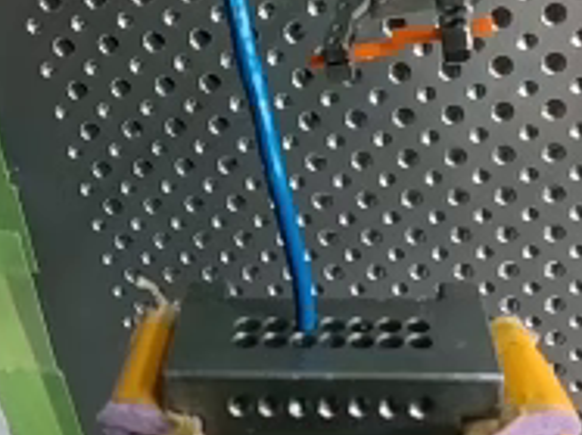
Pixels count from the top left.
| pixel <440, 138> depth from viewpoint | 0.388 meters |
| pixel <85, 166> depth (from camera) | 0.428 meters |
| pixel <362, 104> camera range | 0.385 meters |
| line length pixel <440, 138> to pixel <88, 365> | 0.233 meters |
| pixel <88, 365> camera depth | 0.502 meters |
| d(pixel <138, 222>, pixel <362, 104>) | 0.128 meters |
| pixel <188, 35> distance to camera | 0.382 meters |
